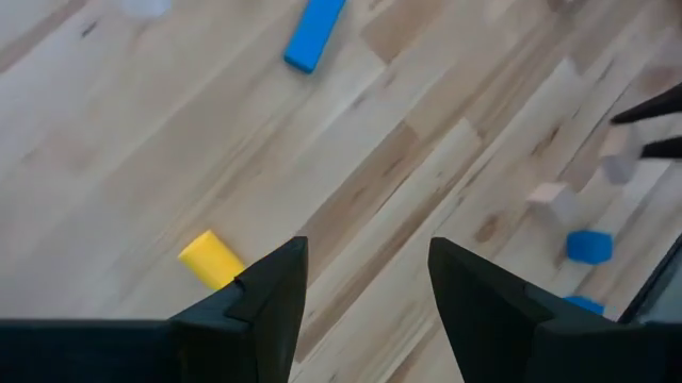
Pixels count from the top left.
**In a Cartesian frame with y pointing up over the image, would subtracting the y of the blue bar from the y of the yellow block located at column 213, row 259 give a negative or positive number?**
negative

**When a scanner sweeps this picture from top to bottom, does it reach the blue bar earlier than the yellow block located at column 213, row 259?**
yes

